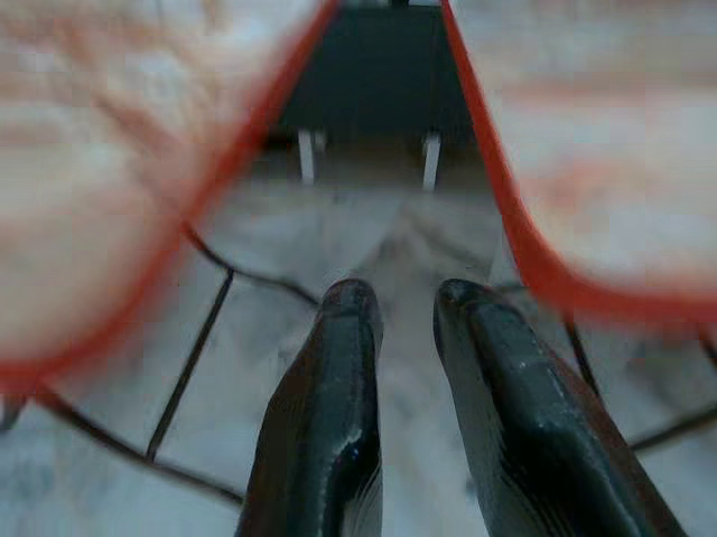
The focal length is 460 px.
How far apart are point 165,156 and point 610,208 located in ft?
0.48

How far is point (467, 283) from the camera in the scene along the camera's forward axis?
9.1 cm

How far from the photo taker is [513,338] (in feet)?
0.23

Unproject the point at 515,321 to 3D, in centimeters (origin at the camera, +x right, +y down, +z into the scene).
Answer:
(2.6, 0.9, 7.4)

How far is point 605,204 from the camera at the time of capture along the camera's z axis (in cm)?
14.1

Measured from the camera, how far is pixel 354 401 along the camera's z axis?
6.1 centimetres

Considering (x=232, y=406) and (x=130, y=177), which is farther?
(x=232, y=406)

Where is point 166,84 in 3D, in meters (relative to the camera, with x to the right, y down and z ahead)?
(-0.083, -0.077, 0.190)

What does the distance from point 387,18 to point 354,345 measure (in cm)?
94.7

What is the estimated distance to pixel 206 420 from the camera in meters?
0.75

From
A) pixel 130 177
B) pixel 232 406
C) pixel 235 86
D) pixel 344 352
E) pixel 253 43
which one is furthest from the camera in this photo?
pixel 232 406

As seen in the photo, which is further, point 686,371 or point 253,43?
point 686,371

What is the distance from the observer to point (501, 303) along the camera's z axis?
3.14 inches

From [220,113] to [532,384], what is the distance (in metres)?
0.16

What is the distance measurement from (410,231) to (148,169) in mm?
930

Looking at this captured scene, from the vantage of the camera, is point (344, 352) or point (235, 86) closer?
point (344, 352)

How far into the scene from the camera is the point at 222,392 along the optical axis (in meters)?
0.78

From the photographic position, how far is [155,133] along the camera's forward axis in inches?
6.34

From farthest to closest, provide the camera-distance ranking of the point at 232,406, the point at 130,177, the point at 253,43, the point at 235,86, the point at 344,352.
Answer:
the point at 232,406 → the point at 253,43 → the point at 235,86 → the point at 130,177 → the point at 344,352

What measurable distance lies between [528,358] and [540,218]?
0.275 ft

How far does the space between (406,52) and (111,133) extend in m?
0.89

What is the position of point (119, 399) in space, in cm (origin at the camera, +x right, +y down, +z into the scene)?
(-41.7, 23.3, 77.1)

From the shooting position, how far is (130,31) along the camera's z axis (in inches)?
9.30
